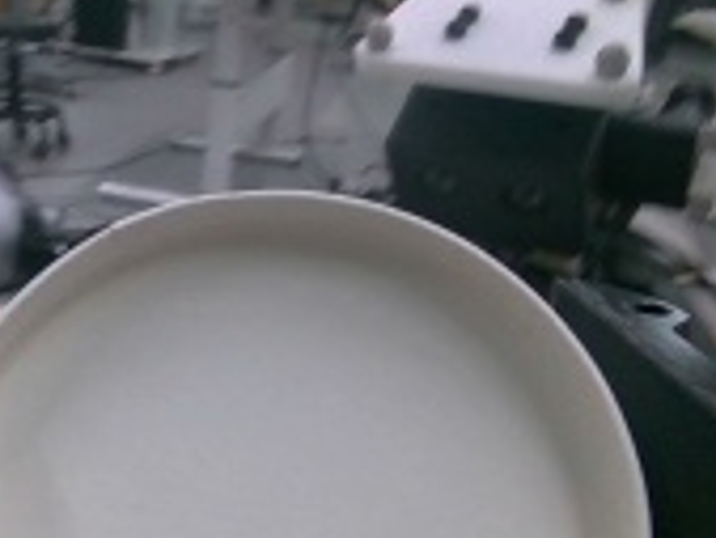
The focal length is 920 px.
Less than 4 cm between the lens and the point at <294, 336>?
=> No
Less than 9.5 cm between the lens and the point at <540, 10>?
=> No
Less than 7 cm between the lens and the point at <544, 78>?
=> No
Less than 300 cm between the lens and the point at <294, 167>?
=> No
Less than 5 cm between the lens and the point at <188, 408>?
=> No
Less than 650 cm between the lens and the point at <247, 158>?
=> Yes
